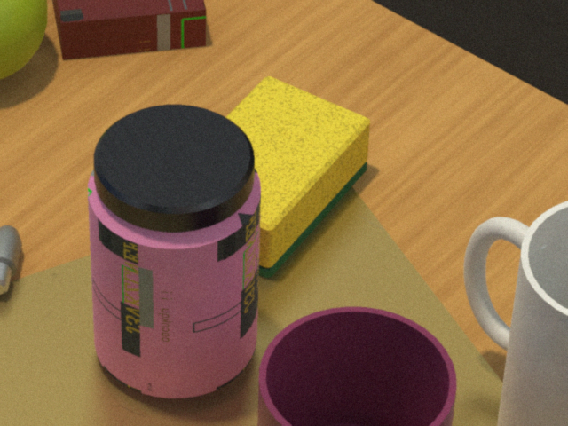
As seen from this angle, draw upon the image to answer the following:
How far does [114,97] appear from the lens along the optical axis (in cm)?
122.1

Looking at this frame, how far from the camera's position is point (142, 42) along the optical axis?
1242 millimetres

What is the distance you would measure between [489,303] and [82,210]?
0.719 ft

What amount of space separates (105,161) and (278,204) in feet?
0.437

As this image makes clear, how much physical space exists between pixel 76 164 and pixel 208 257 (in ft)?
0.647

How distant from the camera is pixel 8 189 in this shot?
46.01 inches

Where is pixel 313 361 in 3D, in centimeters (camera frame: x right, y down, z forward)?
(1.3, 6.5, 102.3)

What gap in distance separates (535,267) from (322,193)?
156 mm

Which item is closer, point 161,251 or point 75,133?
point 161,251

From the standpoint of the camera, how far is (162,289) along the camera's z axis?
1.014 m

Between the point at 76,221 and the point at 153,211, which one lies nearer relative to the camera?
the point at 153,211

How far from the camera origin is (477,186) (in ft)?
3.869

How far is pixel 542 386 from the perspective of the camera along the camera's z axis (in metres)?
0.999

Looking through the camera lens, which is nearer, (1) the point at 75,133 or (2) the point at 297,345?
(2) the point at 297,345

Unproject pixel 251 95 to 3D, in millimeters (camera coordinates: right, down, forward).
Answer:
(-16, -59, 1171)

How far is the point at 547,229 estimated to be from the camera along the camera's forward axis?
1010 mm

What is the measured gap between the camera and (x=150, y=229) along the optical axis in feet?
3.263
